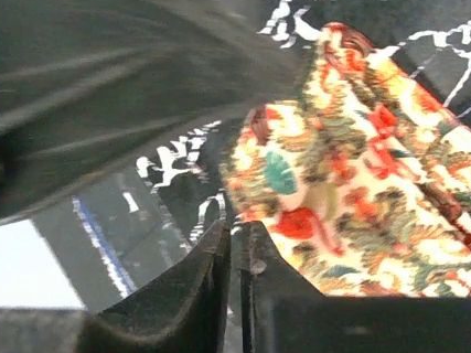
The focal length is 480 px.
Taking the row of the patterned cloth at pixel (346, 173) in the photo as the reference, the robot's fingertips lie below it.
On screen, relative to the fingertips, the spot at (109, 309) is lower.
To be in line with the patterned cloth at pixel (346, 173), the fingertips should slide 4 centimetres right.
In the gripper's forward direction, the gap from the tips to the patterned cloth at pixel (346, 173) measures 2 centimetres.
